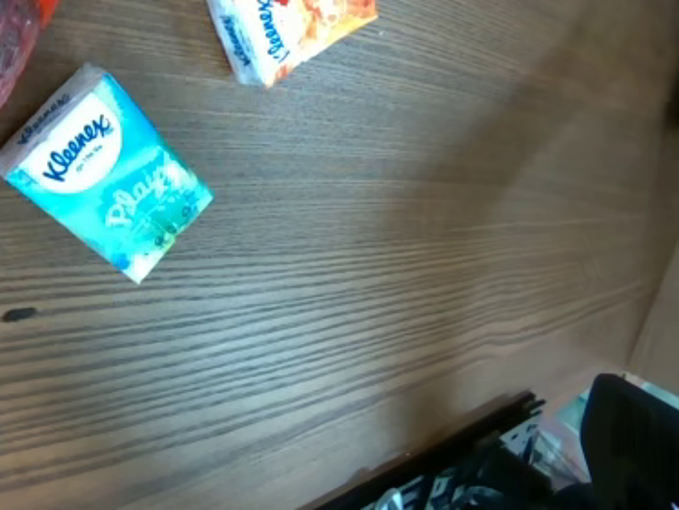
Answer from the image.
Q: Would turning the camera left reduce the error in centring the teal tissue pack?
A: yes
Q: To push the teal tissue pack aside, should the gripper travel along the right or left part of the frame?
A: left
